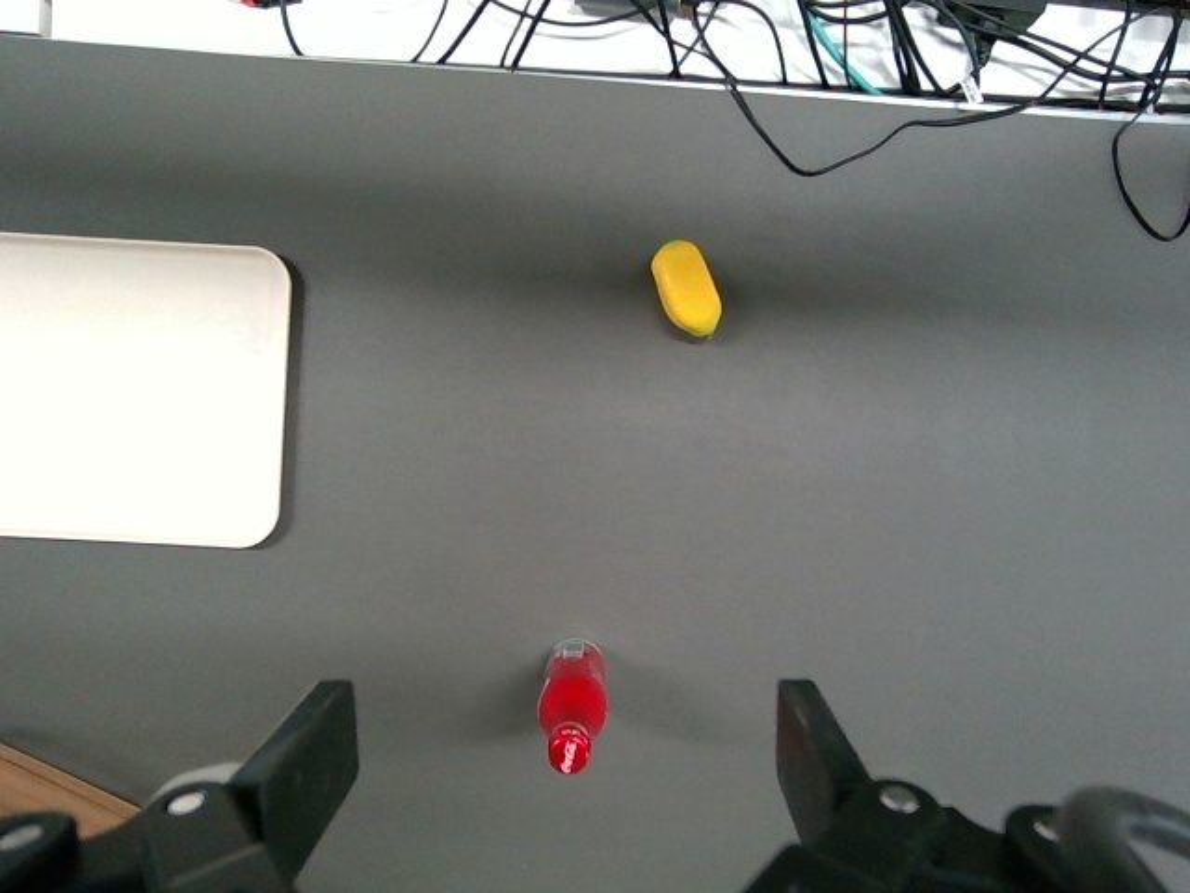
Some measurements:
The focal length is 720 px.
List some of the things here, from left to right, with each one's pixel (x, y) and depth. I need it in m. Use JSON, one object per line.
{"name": "white tray", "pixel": [144, 384], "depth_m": 0.636}
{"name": "red bottle", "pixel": [573, 700], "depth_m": 0.517}
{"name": "yellow object", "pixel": [687, 291], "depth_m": 0.604}

